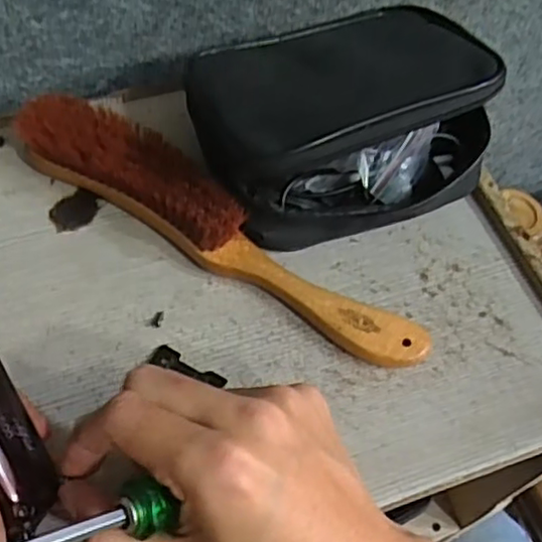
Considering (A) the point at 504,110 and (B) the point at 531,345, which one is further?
(A) the point at 504,110

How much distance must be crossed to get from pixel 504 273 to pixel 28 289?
0.270m

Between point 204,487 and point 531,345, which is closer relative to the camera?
point 204,487

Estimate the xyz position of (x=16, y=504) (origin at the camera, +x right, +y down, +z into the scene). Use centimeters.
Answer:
(-10.2, 9.4, 26.4)

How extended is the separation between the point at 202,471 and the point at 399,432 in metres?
0.132

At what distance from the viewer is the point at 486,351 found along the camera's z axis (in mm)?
357

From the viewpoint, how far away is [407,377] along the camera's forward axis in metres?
0.347

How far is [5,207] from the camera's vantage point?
0.395 metres

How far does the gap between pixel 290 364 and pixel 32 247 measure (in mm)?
163

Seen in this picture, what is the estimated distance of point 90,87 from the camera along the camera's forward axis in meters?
0.473

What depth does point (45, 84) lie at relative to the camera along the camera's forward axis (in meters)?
0.459

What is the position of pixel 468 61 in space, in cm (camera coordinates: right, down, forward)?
(10.4, -11.0, 34.9)

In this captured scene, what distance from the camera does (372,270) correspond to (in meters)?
0.382

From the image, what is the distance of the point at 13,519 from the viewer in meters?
0.260

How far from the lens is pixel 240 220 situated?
1.163 feet

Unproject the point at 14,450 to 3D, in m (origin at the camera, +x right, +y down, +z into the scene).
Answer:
(-0.105, 0.073, 0.268)

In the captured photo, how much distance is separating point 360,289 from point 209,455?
168 mm

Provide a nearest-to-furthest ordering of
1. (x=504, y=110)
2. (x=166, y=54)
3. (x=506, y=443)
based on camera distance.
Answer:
1. (x=506, y=443)
2. (x=166, y=54)
3. (x=504, y=110)

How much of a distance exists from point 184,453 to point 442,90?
21.9cm

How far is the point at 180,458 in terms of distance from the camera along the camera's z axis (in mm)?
234

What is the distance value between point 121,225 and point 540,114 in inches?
19.98

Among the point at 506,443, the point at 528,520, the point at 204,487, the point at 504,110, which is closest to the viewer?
the point at 204,487
